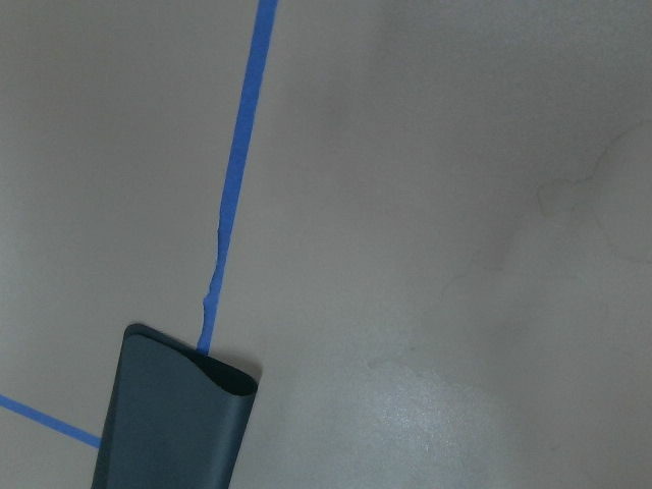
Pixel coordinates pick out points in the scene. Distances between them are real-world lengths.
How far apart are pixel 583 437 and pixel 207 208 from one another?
0.245m

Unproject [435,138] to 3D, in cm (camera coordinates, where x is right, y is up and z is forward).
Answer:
(5.4, 5.2, 23.4)

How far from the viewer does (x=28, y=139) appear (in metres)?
0.295

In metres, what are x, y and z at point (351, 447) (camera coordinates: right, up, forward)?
(0.016, -0.127, 0.291)

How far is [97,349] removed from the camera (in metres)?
0.324

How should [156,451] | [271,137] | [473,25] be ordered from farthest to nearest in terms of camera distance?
[156,451] > [271,137] > [473,25]

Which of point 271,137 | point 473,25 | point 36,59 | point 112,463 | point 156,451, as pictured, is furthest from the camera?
point 112,463

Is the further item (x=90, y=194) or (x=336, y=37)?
(x=90, y=194)

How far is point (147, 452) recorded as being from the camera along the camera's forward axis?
320 mm

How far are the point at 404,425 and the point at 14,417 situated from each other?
0.301 m

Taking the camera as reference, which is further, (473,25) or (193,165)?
(193,165)

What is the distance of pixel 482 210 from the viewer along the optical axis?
23.7cm

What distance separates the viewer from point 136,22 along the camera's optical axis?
10.14 inches

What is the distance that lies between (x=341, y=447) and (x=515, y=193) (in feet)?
0.605

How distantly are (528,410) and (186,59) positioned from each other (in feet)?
0.876

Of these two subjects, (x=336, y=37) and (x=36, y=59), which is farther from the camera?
(x=36, y=59)

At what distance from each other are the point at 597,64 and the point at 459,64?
0.194 ft

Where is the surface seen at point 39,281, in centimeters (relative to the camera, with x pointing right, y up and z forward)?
(-19.7, -2.7, 32.2)

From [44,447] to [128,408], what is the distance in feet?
0.349

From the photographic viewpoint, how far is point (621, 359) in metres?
0.238

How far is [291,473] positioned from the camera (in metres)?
0.308

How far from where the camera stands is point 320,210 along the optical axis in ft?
0.847

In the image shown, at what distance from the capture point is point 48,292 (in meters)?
0.322
